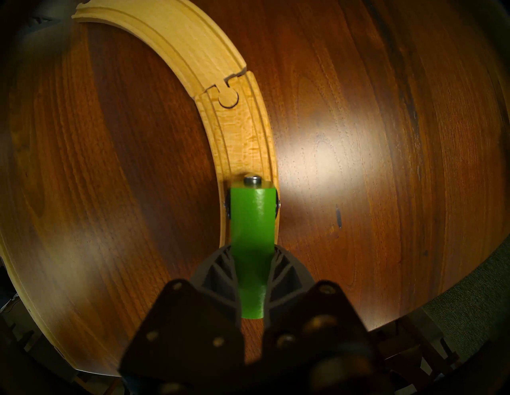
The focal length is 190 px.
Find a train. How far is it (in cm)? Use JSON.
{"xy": [253, 220], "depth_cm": 9.6}
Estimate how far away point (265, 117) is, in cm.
11.8
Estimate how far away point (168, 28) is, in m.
0.105
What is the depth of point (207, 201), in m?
0.139
